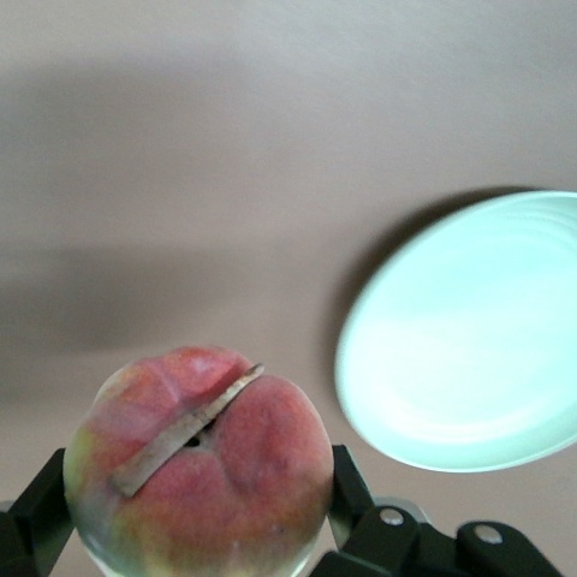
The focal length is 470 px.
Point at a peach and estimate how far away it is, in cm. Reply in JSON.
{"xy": [235, 505], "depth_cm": 12.0}
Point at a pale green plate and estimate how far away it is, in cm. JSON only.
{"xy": [475, 366], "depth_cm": 34.1}
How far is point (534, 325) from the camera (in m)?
0.327
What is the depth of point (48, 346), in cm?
32.9
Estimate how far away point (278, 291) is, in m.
0.315
